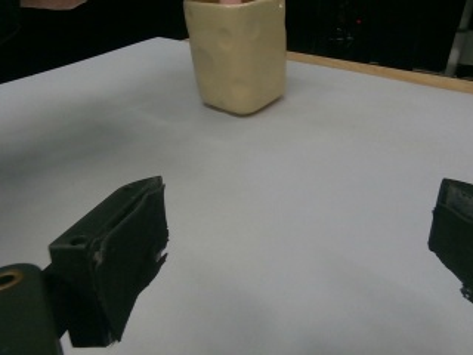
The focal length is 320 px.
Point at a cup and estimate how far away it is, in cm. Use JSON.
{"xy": [238, 56], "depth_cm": 30.4}
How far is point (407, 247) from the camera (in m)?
0.199
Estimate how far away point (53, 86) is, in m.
0.458
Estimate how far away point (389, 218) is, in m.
0.220
